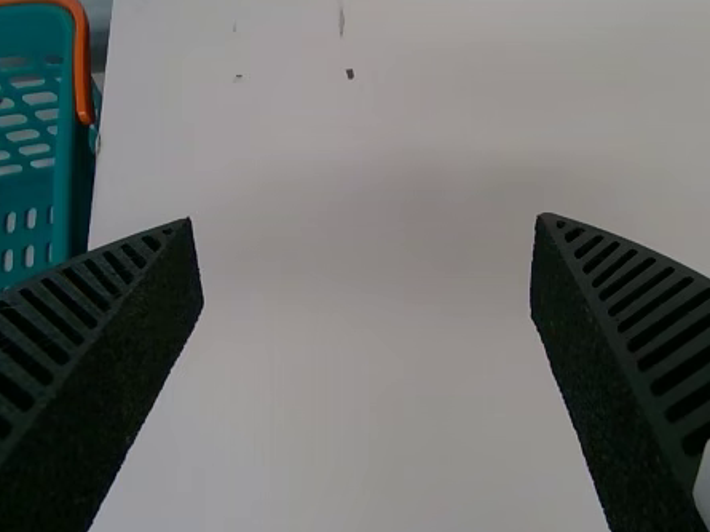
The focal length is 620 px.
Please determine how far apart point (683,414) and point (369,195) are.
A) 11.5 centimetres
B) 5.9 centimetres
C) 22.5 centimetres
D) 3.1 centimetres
C

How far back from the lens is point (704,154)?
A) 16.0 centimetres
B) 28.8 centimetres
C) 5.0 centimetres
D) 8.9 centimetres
B

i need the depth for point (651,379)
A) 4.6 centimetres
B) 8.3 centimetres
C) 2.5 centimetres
B

